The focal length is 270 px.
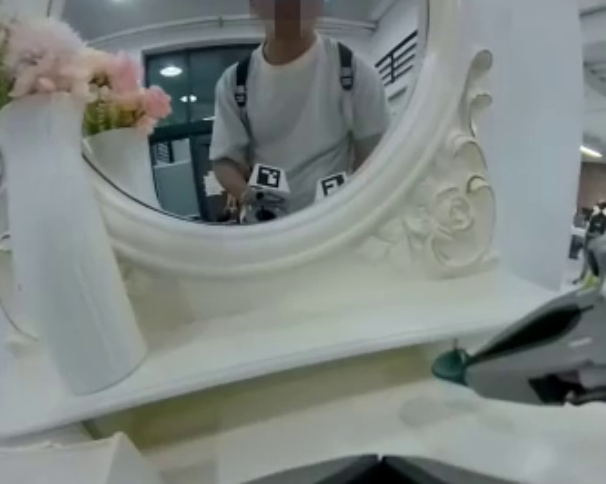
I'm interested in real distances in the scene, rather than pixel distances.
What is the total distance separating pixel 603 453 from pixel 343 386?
298mm

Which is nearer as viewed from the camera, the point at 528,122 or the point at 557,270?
the point at 528,122

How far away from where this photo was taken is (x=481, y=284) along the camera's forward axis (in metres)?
0.330

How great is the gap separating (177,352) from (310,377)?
0.159 metres

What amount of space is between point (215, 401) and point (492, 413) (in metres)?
0.320

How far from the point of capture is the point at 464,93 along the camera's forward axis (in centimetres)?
31.4

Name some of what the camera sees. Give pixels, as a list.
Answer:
- round mirror (248, 35)

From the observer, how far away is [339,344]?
0.228m

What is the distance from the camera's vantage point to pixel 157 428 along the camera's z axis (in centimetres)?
25.9

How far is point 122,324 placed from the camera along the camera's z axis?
231 mm

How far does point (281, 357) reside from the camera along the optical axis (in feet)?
0.730

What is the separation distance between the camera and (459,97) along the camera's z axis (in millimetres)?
309

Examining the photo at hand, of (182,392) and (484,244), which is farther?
(484,244)

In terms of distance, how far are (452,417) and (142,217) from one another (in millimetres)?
381

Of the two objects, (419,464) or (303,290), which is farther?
(303,290)

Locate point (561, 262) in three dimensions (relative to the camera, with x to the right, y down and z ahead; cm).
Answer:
(57.4, 1.1, 45.4)

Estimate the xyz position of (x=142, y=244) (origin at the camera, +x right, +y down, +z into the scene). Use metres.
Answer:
(-0.164, -0.003, 0.281)

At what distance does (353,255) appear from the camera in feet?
1.096
